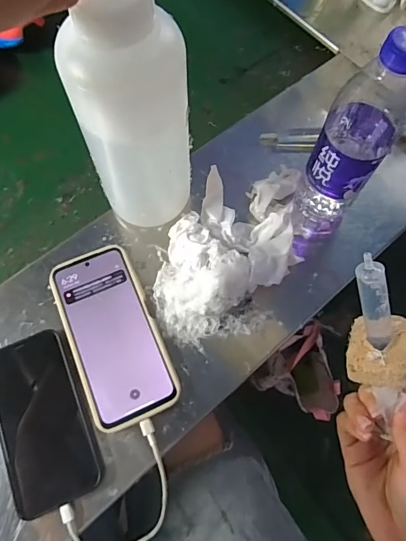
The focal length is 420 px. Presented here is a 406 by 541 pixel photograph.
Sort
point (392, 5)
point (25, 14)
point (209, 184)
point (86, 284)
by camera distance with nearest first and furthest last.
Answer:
1. point (25, 14)
2. point (86, 284)
3. point (209, 184)
4. point (392, 5)

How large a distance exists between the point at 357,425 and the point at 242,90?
468mm

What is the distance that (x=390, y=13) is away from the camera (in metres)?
0.592

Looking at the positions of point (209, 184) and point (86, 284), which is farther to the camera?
point (209, 184)

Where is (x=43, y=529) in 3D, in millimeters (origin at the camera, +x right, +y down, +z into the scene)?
(-134, 217, 372)

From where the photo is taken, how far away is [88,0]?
24.5cm

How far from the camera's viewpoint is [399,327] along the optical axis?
283 mm

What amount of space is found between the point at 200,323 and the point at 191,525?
0.205 metres

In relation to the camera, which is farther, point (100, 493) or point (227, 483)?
point (227, 483)

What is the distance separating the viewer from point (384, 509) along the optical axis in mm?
322

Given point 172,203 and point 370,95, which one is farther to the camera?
point 370,95

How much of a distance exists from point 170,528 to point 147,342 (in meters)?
0.200

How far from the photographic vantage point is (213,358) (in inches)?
16.59

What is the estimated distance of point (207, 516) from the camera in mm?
443

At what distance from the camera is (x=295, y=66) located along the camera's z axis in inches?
23.48

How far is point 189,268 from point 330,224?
6.73 inches

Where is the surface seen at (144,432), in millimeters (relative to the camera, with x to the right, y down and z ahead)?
(-52, 145, 390)

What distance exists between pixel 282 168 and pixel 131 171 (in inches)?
7.58

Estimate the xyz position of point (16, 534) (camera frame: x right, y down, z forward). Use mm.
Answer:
(-155, 220, 371)

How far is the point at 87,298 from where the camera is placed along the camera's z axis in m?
0.428

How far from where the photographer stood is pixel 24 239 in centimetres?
49.5

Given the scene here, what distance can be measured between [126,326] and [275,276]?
0.157m

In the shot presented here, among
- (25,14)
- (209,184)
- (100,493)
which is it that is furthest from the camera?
(209,184)
